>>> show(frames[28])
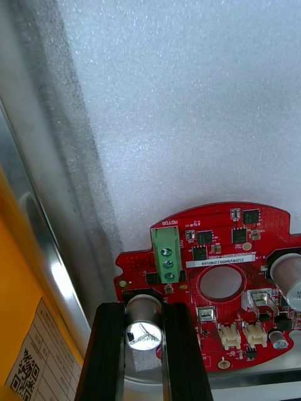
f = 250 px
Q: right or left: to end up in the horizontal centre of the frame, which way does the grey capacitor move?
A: Left
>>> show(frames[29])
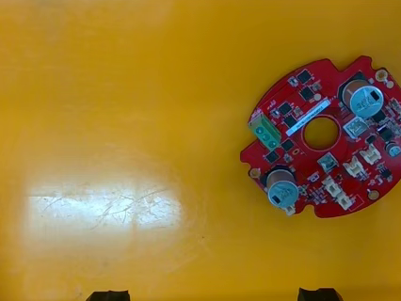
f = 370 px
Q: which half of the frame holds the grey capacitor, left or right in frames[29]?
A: Right
